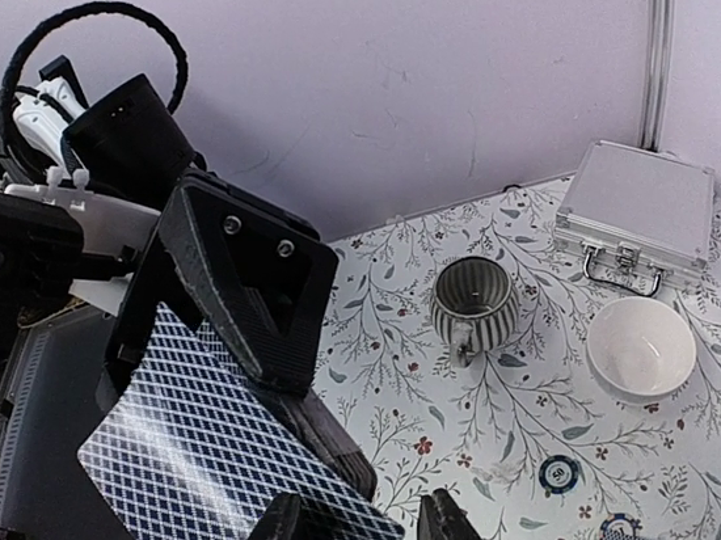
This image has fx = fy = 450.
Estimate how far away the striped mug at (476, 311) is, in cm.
50.3
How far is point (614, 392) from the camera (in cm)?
36.5
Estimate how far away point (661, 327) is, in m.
0.393
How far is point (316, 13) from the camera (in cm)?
50.4
